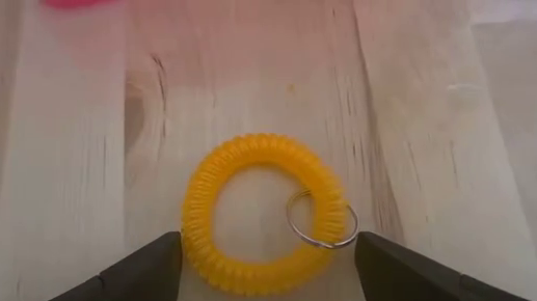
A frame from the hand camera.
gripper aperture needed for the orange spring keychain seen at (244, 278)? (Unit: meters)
Approximately 0.055 m.

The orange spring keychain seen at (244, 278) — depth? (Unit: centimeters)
Looks like 10.5 cm.

